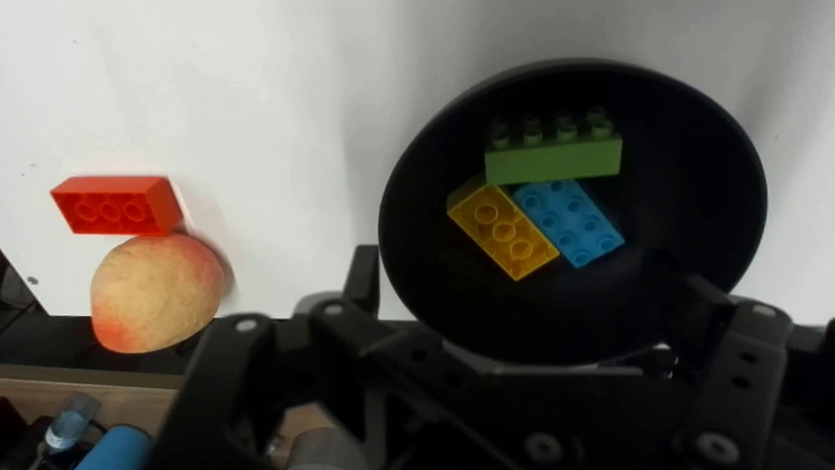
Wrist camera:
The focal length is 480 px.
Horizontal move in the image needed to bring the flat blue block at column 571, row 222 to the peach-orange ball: left.
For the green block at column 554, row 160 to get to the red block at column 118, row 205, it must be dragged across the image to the left.
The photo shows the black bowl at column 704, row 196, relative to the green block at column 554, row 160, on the right.
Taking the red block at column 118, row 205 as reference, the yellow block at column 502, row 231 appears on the right side in the photo.
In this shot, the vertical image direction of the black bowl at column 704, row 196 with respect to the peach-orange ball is up.
